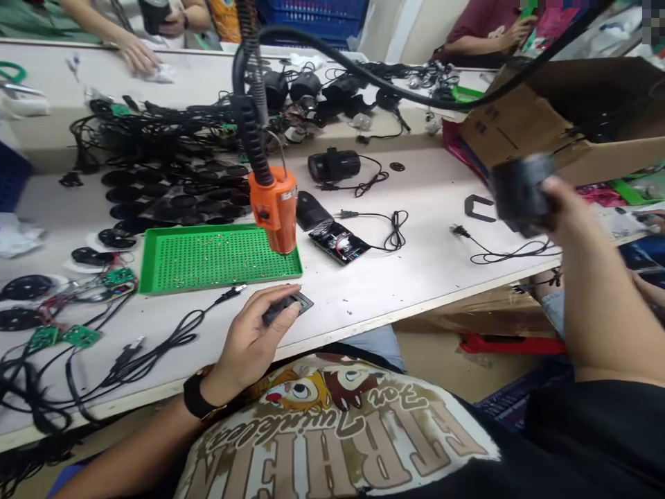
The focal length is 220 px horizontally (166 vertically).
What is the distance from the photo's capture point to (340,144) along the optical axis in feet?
2.129

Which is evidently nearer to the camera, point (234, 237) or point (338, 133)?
point (234, 237)

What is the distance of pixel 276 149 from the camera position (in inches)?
22.40

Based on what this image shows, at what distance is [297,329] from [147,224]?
0.381 metres

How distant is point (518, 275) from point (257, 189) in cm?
61.3

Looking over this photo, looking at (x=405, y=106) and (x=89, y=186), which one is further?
(x=405, y=106)

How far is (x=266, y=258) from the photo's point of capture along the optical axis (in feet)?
1.378

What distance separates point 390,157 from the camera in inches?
25.63

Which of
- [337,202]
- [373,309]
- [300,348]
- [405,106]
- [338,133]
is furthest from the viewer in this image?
[405,106]

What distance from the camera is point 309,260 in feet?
1.444

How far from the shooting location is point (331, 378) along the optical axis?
23.4cm

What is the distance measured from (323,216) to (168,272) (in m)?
0.307

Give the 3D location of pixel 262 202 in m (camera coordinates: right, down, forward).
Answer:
(-0.051, -0.046, 0.166)

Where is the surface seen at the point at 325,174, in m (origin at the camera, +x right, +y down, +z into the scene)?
(-0.017, -0.219, 0.495)

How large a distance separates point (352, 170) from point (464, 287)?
1.394 feet

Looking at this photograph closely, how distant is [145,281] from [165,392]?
0.216 m

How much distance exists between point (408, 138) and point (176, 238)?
75.2cm

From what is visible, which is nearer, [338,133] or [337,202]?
[337,202]

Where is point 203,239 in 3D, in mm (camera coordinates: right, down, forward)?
(-243, -26, 428)

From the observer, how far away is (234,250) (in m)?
0.422

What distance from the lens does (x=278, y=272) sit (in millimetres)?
412

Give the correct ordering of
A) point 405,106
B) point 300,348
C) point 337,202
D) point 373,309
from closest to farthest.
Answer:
point 300,348
point 373,309
point 337,202
point 405,106

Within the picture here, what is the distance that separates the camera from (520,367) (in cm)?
106.7
